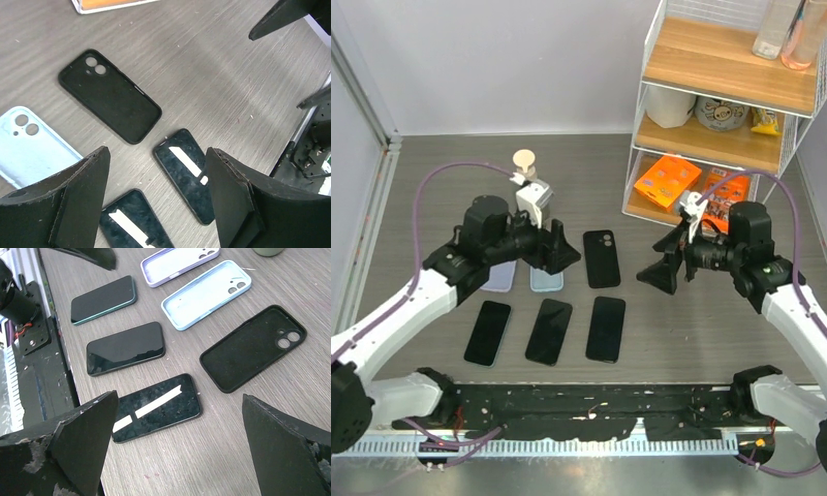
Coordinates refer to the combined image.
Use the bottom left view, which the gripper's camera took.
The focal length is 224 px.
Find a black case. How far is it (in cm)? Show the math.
Location: (252, 347)
Opposite edges: (210, 377), (293, 318)
Apparent span = √((293 - 210)² + (377 - 318)²) = 102 px
True span ≈ 15.4 cm
Distance = focal length · true span / apparent span = 224 · 15.4 / 102 = 33.8 cm
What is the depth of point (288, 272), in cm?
37.0
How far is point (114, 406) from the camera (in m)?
0.144
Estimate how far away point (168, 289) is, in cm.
42.5
